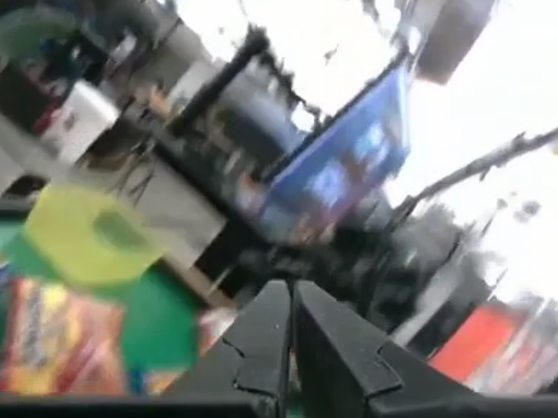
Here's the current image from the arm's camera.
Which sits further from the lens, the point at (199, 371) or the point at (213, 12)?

Of the point at (213, 12) and the point at (199, 371), the one sitting further away is the point at (213, 12).

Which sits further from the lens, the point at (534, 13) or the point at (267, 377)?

Of the point at (267, 377) and the point at (534, 13), the one sitting further away is the point at (534, 13).

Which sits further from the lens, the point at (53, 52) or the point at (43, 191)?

Of the point at (43, 191) and the point at (53, 52), the one sitting further away is the point at (53, 52).

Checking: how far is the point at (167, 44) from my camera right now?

The camera is separated from the point at (167, 44) by 4.66 meters.

